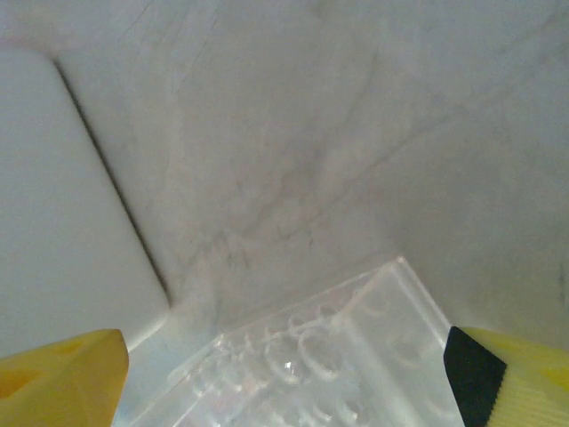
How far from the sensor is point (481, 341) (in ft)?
0.259

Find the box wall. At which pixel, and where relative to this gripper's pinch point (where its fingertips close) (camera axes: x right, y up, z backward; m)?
[63,197], offset (-0.123, 0.045, -0.102)

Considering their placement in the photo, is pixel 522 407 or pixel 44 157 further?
pixel 44 157

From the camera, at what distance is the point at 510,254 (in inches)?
3.38

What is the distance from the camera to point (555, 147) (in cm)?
7.3

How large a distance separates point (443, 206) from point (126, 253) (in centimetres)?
17.9

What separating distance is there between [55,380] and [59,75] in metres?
0.205

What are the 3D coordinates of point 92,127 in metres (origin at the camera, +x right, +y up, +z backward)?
(-0.115, 0.053, -0.212)

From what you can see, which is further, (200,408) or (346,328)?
(200,408)

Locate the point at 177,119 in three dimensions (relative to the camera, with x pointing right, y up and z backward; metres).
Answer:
(-0.045, 0.042, -0.154)

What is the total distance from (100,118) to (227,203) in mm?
108

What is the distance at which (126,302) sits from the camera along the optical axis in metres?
0.199

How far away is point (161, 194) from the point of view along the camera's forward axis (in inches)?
7.32

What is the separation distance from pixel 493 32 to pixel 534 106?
0.058ft

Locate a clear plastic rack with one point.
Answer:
(311,356)

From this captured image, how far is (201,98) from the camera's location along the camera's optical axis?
0.139m

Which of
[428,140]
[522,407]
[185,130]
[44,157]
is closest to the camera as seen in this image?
[522,407]

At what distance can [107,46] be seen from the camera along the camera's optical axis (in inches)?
6.67

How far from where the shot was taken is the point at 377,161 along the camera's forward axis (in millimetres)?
100
